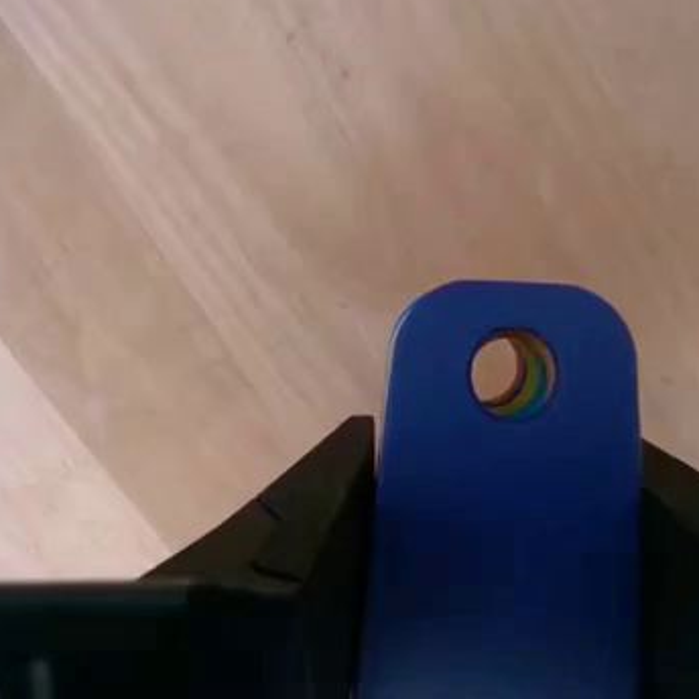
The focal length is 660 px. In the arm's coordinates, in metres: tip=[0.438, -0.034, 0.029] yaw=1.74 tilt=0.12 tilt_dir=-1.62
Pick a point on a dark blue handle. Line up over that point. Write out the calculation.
Dark blue handle: pixel (437, 474)
Where the gripper would land: (482, 453)
Error right in the picture: about -0.005 m
Error up in the picture: about 0.011 m (as if seen from straight overhead; perspective puts the point's pixel below the landing spot)
Picture right, in the arm's axes = (cos(yaw), sin(yaw)) = (cos(1.74), sin(1.74)) = (-0.168, 0.986)
Picture up, in the arm's axes = (-sin(yaw), cos(yaw)) = (-0.986, -0.168)
Move = error right * picture right + error up * picture up = -0.005 * (-0.168, 0.986) + 0.011 * (-0.986, -0.168) = (-0.010, -0.007) m
New position = tip + move = (0.438, -0.034) + (-0.010, -0.007) = (0.428, -0.041) m
Distance to move = sqrt((-0.010)^2 + (-0.007)^2) = 0.012 m
Already lined up (within 0.02 m)? 0.012 < 0.02, so yes
